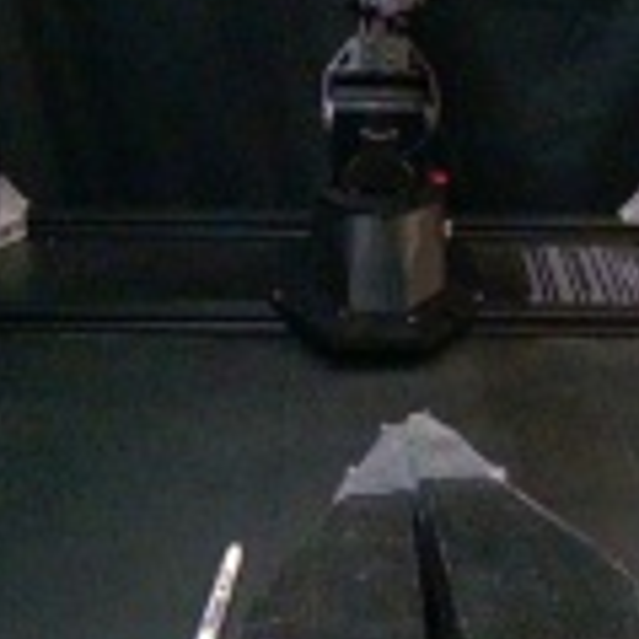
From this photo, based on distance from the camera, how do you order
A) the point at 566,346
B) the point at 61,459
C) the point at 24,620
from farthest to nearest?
the point at 566,346, the point at 61,459, the point at 24,620

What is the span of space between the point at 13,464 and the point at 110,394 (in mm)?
93

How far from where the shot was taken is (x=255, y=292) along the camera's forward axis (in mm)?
834

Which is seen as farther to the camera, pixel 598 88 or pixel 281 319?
pixel 598 88

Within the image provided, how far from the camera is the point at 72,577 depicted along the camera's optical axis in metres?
0.570

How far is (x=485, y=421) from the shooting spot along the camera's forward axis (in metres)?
0.681

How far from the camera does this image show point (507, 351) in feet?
2.473

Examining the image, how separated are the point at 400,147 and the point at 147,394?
0.887ft

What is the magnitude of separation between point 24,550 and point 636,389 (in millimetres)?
494

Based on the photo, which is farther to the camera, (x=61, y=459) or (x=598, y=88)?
(x=598, y=88)

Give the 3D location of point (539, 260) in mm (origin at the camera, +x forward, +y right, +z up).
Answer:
(887, 236, 47)

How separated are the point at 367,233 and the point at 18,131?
1.406 ft

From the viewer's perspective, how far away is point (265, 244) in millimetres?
909

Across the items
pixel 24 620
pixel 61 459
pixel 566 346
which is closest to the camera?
pixel 24 620

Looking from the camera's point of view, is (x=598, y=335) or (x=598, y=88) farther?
(x=598, y=88)

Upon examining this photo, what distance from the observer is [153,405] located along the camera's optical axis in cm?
70.5

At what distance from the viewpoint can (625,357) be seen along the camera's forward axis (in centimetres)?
74.2

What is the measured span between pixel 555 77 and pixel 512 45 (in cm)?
5.5

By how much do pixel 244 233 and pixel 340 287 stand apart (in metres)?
0.188

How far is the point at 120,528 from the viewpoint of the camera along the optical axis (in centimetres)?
60.3

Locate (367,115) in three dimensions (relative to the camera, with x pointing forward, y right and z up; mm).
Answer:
(738, 43, 134)

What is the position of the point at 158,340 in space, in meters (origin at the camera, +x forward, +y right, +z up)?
(0.777, -0.144, -0.015)

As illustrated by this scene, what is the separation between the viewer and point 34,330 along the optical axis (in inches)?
31.19
